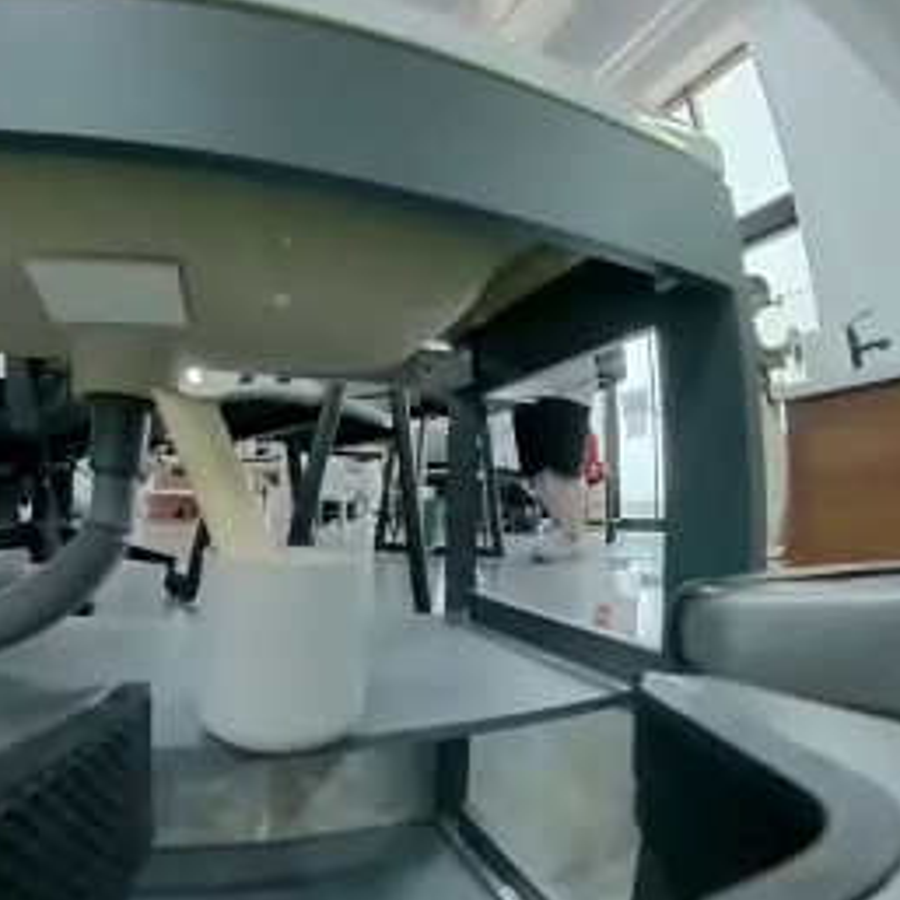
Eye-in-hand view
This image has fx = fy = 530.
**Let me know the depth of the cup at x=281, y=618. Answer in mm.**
229 millimetres

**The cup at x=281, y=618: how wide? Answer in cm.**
7.9 centimetres

